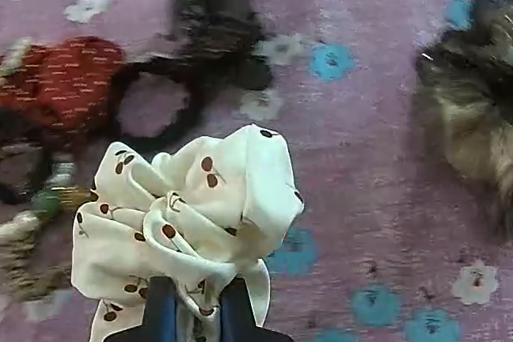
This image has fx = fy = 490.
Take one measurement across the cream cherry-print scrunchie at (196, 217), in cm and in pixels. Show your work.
True span ≈ 5.8 cm
Edge pixels: (75, 219), (269, 285)
Apparent span = √((269 - 75)² + (285 - 219)²) = 205 px
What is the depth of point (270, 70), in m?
0.236
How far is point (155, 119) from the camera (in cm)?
24.0
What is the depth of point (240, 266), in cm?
11.8
